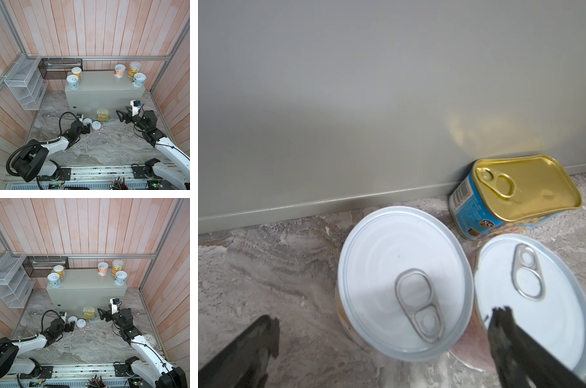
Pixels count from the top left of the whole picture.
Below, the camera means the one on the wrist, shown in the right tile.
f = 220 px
The in-plane displacement between the gripper axis and the gold-topped tin at (526, 187) amounts to 5.0 inches to the right and 0.5 inches up.
The distance from the camera to the pink-labelled can at (533, 302) is 5.0 inches.
In the gripper's forward direction, the gap from the tips to the gold-topped tin at (526, 187) measures 4.3 inches.
Centering the tool tip on the yellow-labelled can at (403, 282) calls for a sideways translation of 0.5 inches to the right.
The side of the gripper that the pink-labelled can at (533, 302) is on is the right.
